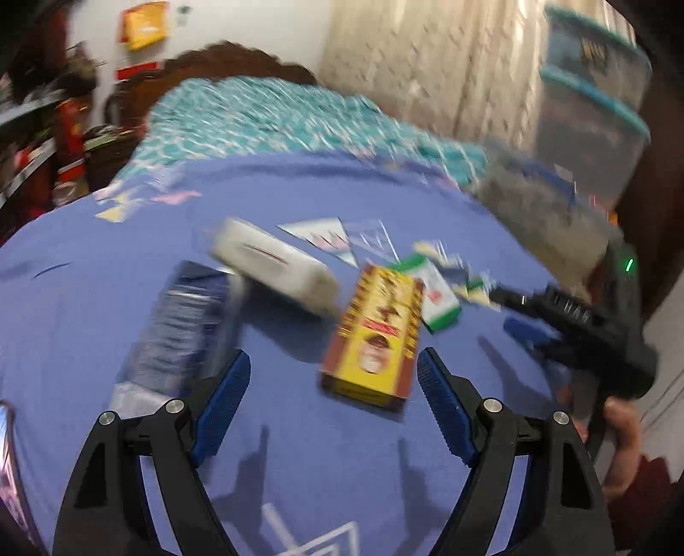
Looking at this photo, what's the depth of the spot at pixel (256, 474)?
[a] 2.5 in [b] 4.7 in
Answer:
[b] 4.7 in
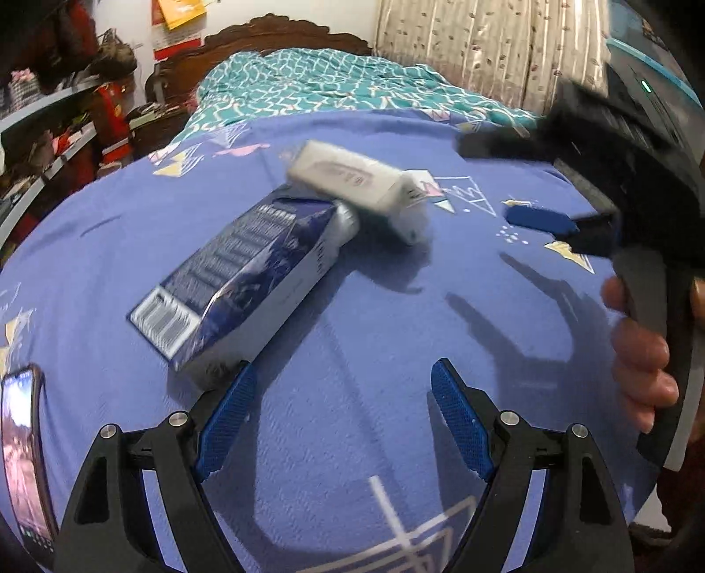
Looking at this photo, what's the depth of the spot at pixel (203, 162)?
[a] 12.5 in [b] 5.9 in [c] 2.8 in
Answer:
[a] 12.5 in
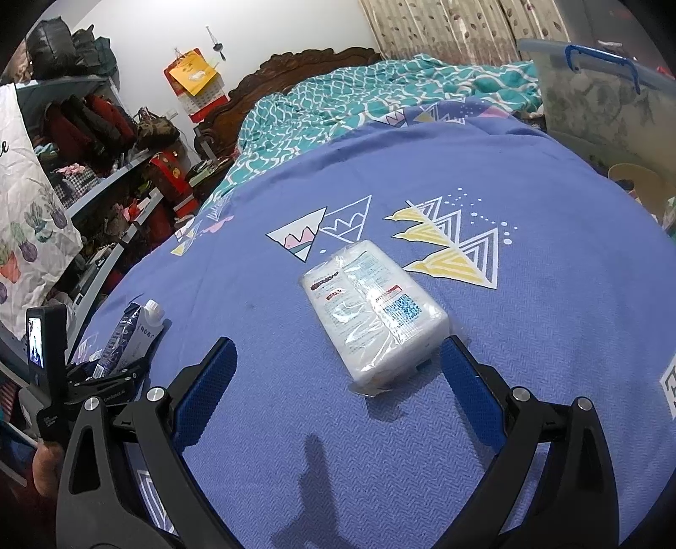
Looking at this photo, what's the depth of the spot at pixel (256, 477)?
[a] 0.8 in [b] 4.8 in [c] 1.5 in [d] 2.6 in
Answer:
[b] 4.8 in
